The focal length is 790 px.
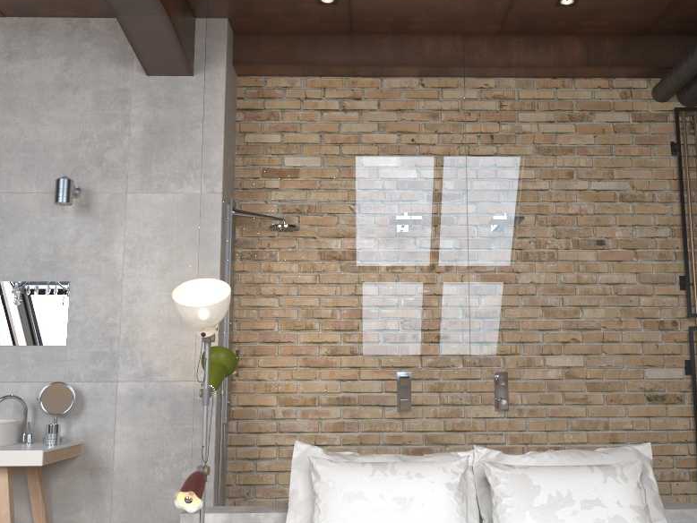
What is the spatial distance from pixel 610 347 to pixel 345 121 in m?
1.84

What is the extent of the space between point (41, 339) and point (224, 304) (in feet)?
5.74

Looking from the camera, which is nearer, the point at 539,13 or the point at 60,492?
the point at 539,13

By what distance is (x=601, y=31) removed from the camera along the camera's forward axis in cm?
431

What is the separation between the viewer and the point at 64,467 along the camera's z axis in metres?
4.67

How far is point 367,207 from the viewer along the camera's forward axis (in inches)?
165

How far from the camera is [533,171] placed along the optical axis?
421cm

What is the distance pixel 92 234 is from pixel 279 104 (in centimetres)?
146

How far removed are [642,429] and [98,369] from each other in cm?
306

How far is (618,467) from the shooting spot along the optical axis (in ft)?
11.5

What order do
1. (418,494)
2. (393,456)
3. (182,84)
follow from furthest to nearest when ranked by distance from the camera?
1. (182,84)
2. (393,456)
3. (418,494)

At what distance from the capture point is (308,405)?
406 centimetres

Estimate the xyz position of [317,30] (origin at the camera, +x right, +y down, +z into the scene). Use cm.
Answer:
(-17, -126, 434)

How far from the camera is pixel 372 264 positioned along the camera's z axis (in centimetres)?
415

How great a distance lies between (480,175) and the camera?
421cm

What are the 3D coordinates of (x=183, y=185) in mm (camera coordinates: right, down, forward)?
(-1005, -462, 4884)

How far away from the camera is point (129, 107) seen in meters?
4.96

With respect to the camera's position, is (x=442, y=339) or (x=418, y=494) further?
(x=442, y=339)

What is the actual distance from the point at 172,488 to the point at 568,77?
3.21m

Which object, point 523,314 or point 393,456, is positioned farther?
point 523,314

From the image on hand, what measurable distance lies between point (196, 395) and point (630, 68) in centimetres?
290

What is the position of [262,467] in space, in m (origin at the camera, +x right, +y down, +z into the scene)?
(-0.43, 1.03, 4.02)

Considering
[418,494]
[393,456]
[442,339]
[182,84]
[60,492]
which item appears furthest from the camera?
[182,84]
